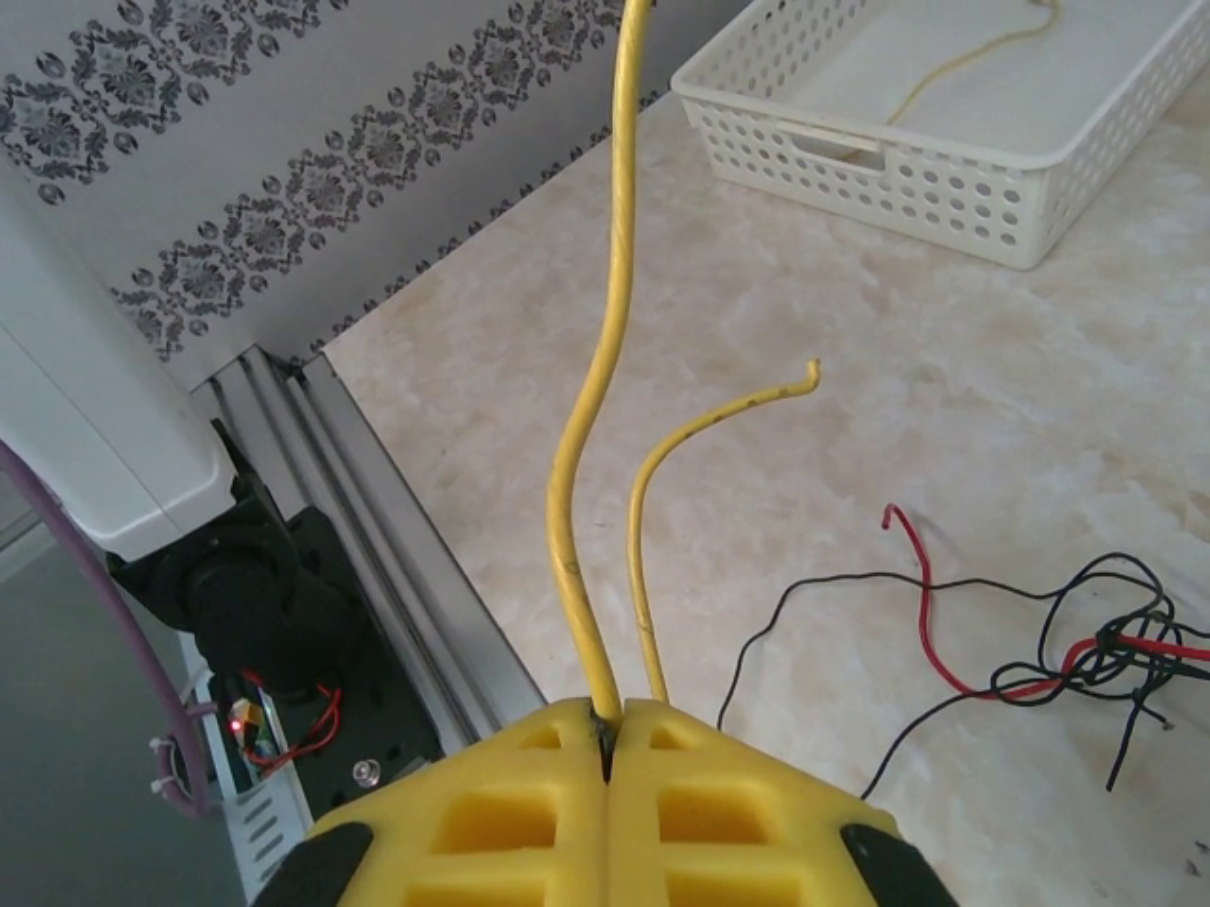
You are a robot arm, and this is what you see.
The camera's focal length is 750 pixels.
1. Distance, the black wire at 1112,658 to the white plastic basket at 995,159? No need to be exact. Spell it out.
Twenty-three centimetres.
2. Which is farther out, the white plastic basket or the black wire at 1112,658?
The white plastic basket.
